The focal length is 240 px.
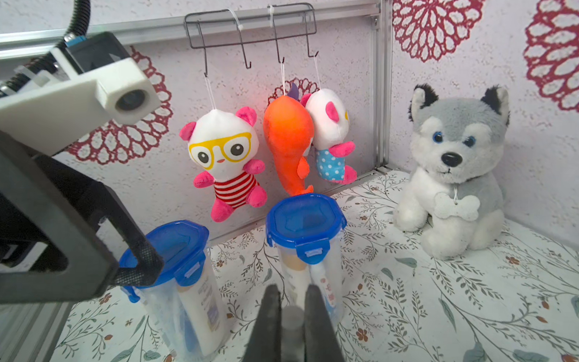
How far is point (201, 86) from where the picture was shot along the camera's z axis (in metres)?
0.464

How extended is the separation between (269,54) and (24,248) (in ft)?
1.504

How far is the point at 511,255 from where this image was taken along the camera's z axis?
36.3 cm

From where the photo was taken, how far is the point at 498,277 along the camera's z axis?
33.9 cm

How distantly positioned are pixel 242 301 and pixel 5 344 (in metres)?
0.348

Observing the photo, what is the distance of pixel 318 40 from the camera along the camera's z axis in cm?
51.1

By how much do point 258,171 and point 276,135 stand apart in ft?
0.240

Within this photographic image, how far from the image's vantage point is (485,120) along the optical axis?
29.0 centimetres

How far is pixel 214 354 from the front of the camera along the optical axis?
1.039ft

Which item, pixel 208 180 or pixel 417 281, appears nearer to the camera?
pixel 417 281

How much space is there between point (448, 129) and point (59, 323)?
62.2 centimetres

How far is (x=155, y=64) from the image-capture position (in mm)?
425

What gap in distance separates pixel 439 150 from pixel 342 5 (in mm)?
365

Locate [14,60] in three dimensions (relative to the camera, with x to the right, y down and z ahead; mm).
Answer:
(-406, -166, 352)

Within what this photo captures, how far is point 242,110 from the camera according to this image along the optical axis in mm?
428

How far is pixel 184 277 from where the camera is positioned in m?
0.245

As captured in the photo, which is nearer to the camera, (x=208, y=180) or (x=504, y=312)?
(x=504, y=312)

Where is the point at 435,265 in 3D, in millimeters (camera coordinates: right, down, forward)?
(218, 116, 370)

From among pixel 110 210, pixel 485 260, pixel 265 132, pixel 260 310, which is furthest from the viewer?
pixel 265 132

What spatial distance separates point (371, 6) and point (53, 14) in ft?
1.888

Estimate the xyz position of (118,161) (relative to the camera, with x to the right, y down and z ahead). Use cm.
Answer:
(-32.3, -3.6, 46.1)

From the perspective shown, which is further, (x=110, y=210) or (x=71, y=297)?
(x=110, y=210)

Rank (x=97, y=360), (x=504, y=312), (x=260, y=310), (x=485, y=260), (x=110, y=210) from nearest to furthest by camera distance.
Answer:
1. (x=260, y=310)
2. (x=110, y=210)
3. (x=504, y=312)
4. (x=97, y=360)
5. (x=485, y=260)
